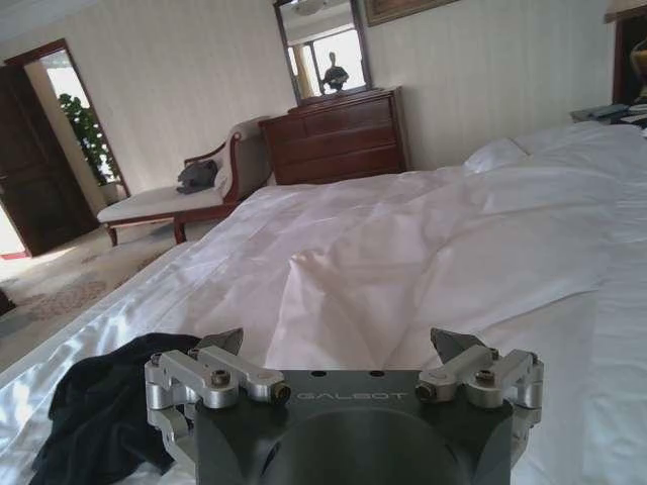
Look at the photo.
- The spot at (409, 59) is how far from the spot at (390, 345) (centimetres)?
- About 331.9 centimetres
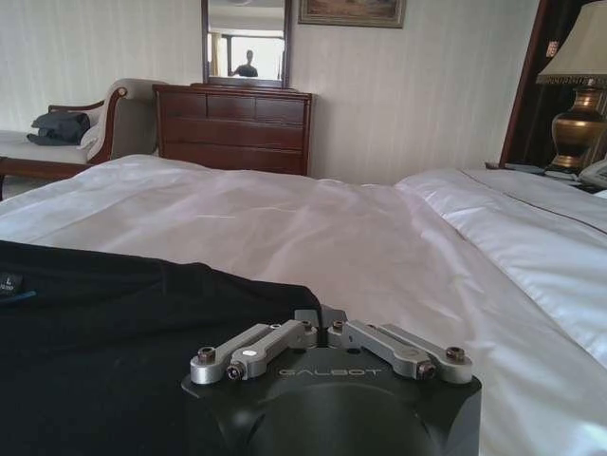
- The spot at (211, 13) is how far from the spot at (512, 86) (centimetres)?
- About 241.3 centimetres
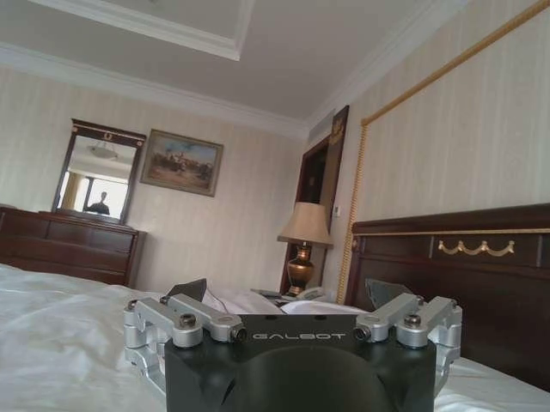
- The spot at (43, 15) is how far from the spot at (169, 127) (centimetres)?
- About 141.1 centimetres
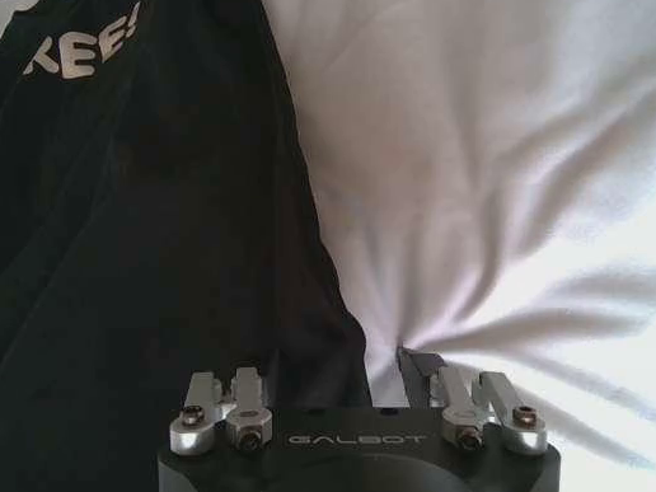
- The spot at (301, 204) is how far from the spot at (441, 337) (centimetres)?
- About 9.8 centimetres
